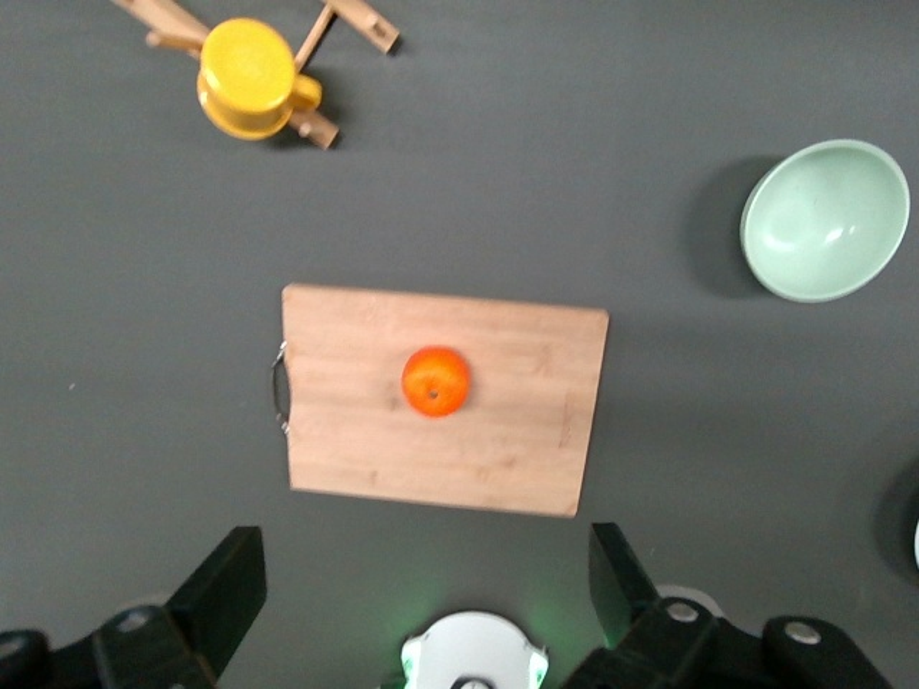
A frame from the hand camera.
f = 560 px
How far the fingers are from the orange? Report lengths in centimeters. Answer in JSON.
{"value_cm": 36.9}
